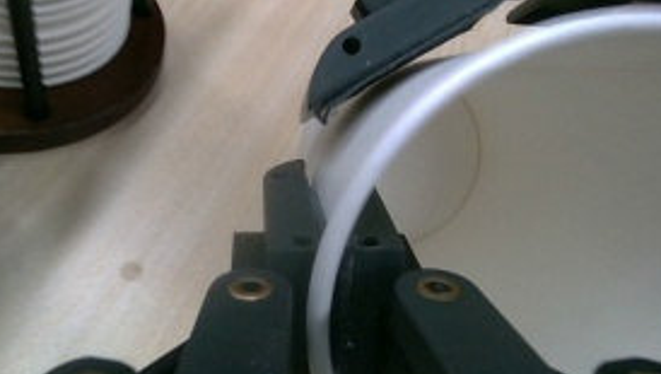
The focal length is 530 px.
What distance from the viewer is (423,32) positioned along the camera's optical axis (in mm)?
80

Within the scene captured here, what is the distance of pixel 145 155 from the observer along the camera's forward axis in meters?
0.179

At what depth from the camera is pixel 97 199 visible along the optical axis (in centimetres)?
16.4

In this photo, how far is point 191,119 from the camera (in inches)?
7.69

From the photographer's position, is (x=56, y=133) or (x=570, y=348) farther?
(x=56, y=133)

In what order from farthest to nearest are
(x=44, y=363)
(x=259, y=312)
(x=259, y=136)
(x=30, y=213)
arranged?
(x=259, y=136) > (x=30, y=213) > (x=44, y=363) > (x=259, y=312)

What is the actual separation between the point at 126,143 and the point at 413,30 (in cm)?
13.2

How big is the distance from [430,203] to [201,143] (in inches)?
3.31

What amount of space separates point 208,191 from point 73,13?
0.072 meters

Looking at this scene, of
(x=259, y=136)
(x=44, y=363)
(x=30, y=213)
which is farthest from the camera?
(x=259, y=136)

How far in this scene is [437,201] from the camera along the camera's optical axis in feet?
0.579

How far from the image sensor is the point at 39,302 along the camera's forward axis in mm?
141

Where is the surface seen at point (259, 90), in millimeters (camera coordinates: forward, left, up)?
(216, 30, 40)

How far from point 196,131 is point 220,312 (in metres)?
0.138

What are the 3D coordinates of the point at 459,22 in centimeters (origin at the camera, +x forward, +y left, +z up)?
(8.6, -2.0, 2.6)

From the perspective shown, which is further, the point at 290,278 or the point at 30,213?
the point at 30,213

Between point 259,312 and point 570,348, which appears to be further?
point 570,348

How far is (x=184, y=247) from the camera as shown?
16.5 centimetres

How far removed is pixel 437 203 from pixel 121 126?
114mm

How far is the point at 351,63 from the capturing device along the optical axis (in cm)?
7.6

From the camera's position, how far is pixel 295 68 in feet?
0.756

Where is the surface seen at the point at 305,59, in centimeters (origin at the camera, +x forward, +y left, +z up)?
(23.6, 1.2, 5.8)

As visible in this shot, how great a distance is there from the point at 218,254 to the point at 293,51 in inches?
4.31
